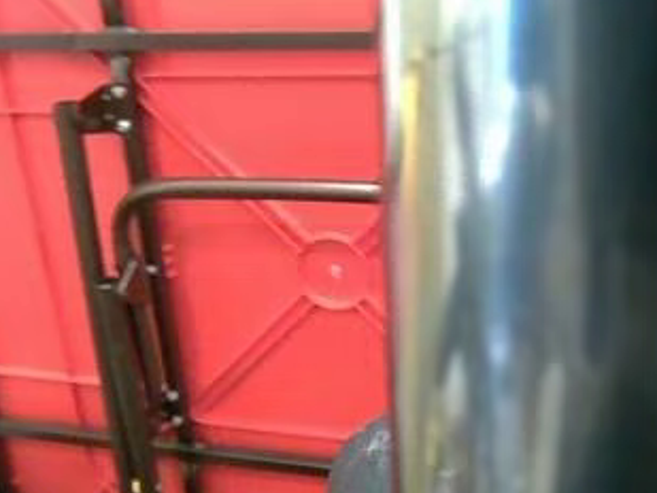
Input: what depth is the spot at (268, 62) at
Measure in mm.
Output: 713 millimetres.
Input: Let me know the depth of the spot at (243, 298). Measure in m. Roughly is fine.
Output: 0.81 metres.
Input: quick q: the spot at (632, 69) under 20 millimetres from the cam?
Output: No.
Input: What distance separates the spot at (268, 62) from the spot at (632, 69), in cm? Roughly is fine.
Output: 67 centimetres.
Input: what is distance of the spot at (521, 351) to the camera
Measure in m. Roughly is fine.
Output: 0.07 metres.
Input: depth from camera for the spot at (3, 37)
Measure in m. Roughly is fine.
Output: 0.78 metres.
